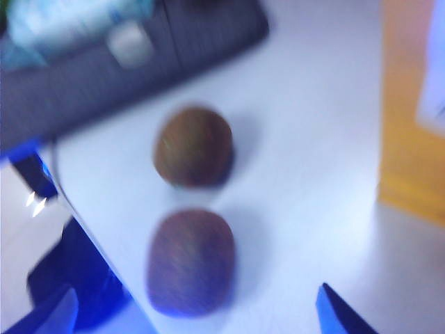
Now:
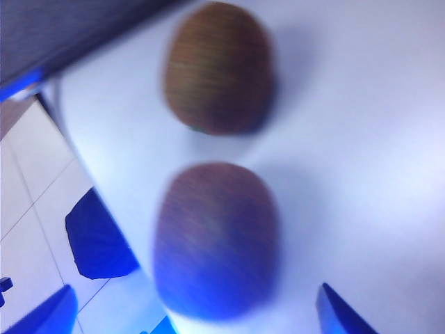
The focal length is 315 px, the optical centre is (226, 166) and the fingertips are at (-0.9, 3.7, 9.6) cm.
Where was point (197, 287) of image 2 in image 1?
[182, 294]
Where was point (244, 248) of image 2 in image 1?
[214, 266]
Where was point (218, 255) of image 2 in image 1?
[197, 271]
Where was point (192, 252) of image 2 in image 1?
[178, 270]
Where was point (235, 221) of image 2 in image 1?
[208, 248]
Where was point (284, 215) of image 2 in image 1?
[240, 245]
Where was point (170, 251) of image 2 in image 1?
[162, 270]
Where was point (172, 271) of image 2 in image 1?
[163, 283]
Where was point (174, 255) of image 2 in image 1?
[165, 272]
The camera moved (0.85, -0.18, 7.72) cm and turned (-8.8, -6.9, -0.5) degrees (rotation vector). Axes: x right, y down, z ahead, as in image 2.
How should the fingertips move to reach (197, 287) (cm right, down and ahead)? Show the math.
Same point in image 1: (182, 294)
Lens distortion: small
Corrected for the turn = (182, 294) rotated by (8.8, 6.9, 0.5) degrees = (221, 239)
Disparity in y = 239 - 287 = -48 px
Pixels from centre = 239 - 166 = 73 px
Depth = (focal length * move down - pixels from centre * move ahead) / disparity = (315 * (-0.18) - 73 * 7.72) / (-48) = (-56.7 - 563.56) / (-48) = -620.26 / (-48) = 12.9 cm
Right of the camera = (x - centre x) * depth / focal length = (197 - 226) * 12.9 / 315 = -1.2 cm
Down from the camera = (y - centre y) * depth / focal length = (287 - 166) * 12.9 / 315 = 5.0 cm
From the fingertips = (right, down, depth) - fingertips = (-1.2, 5.0, 12.9) - (-0.9, 3.7, 9.6) = (-0.3, 1.3, 3.3) cm
Is that point where the fingertips would close? no
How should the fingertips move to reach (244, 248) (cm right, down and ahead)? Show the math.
Same point in image 1: (214, 266)
Lens distortion: small
Corrected for the turn = (214, 266) rotated by (8.8, 6.9, 0.5) degrees = (251, 215)
Disparity in y = 215 - 248 = -33 px
Pixels from centre = 215 - 166 = 49 px
Depth = (focal length * move down - pixels from centre * move ahead) / disparity = (315 * (-0.18) - 49 * 7.72) / (-33) = (-56.7 - 378.28) / (-33) = -434.98 / (-33) = 13.2 cm
Right of the camera = (x - centre x) * depth / focal length = (244 - 226) * 13.2 / 315 = 0.8 cm
Down from the camera = (y - centre y) * depth / focal length = (248 - 166) * 13.2 / 315 = 3.4 cm
From the fingertips = (right, down, depth) - fingertips = (0.8, 3.4, 13.2) - (-0.9, 3.7, 9.6) = (1.7, -0.3, 3.6) cm
Is that point where the fingertips would close? no
